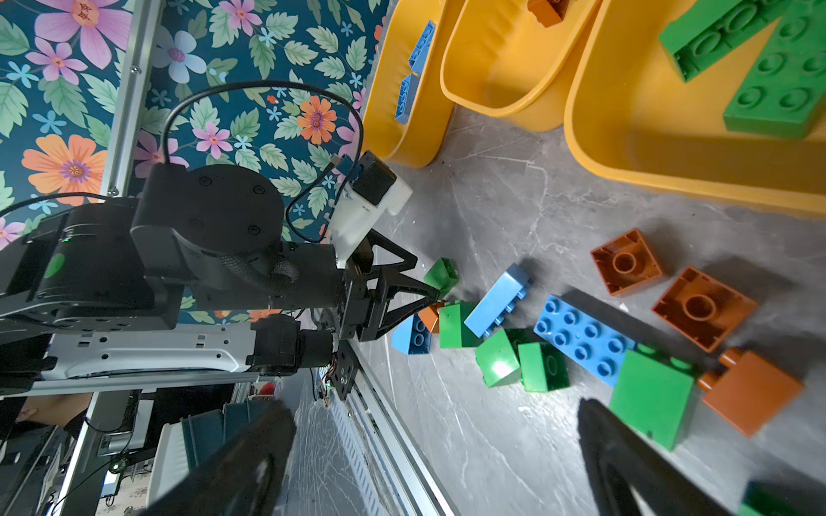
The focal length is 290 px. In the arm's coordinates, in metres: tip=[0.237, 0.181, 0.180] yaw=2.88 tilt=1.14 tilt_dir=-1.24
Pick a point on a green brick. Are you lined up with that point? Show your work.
Green brick: pixel (655, 382)
Spot straight below the gripper: (609, 392)
Gap right in the image ≈ 0.028 m
Gap up in the image ≈ 0.007 m
Image right, in the arm's axes = (cos(yaw), sin(yaw)) = (cos(2.88), sin(2.88)) = (-0.966, 0.259)
Image up, in the arm's axes = (-sin(yaw), cos(yaw)) = (-0.259, -0.966)
Move = gap right × image right + gap up × image up = 0.028 × (-0.966, 0.259) + 0.007 × (-0.259, -0.966) = (-0.029, 0.000) m
New position = tip + move = (0.237, 0.181) + (-0.029, 0.000) = (0.208, 0.181) m
Distance to move = √((-0.029)² + 0.000²) = 0.029 m
Lined up (within 0.02 m)? 0.029 ≥ 0.02, so no
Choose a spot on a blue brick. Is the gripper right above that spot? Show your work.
Blue brick: pixel (592, 342)
Spot straight below the gripper: (609, 392)
Gap right in the image ≈ -0.006 m
Gap up in the image ≈ 0.029 m
Image right, in the arm's axes = (cos(yaw), sin(yaw)) = (cos(2.88), sin(2.88)) = (-0.966, 0.259)
Image up, in the arm's axes = (-sin(yaw), cos(yaw)) = (-0.259, -0.966)
Move = gap right × image right + gap up × image up = -0.006 × (-0.966, 0.259) + 0.029 × (-0.259, -0.966) = (-0.002, -0.030) m
New position = tip + move = (0.237, 0.181) + (-0.002, -0.030) = (0.235, 0.151) m
Distance to move = √((-0.002)² + (-0.030)²) = 0.030 m
Lined up (within 0.02 m)? 0.030 ≥ 0.02, so no
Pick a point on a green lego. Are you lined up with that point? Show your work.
Green lego: pixel (718, 24)
Spot straight below the gripper: (609, 392)
Gap right in the image ≈ 0.107 m
Gap up in the image ≈ 0.189 m
Image right, in the arm's axes = (cos(yaw), sin(yaw)) = (cos(2.88), sin(2.88)) = (-0.966, 0.259)
Image up, in the arm's axes = (-sin(yaw), cos(yaw)) = (-0.259, -0.966)
Move = gap right × image right + gap up × image up = 0.107 × (-0.966, 0.259) + 0.189 × (-0.259, -0.966) = (-0.152, -0.155) m
New position = tip + move = (0.237, 0.181) + (-0.152, -0.155) = (0.085, 0.026) m
Distance to move = √((-0.152)² + (-0.155)²) = 0.217 m
Lined up (within 0.02 m)? 0.217 ≥ 0.02, so no
